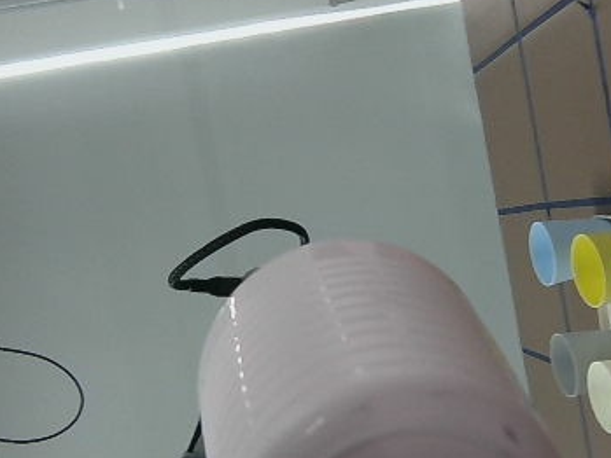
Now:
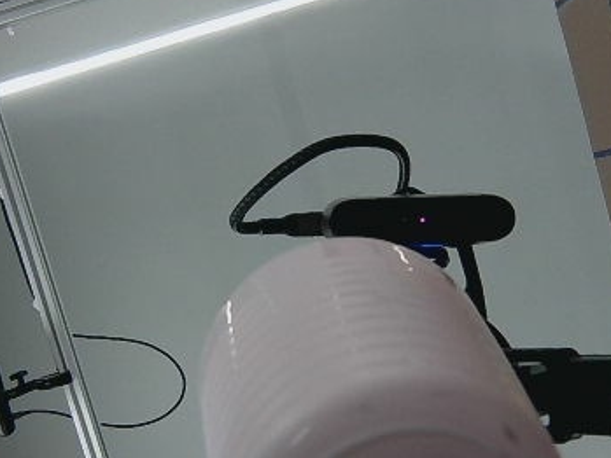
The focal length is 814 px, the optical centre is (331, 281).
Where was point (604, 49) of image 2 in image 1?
[517, 115]
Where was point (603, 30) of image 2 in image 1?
[517, 98]
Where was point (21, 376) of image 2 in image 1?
out of view
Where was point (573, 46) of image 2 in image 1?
[487, 109]
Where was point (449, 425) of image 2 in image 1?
moved
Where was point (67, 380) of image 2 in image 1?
out of view
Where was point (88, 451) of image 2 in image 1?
out of view
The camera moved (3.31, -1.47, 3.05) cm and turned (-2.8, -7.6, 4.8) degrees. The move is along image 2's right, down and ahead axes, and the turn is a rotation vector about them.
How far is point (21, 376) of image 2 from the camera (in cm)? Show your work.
In image 1: out of view, so can't triangulate
Estimated depth ~ 144.6 cm
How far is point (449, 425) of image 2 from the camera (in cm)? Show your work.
In image 1: it moved, so can't triangulate
Estimated depth ~ 12.2 cm
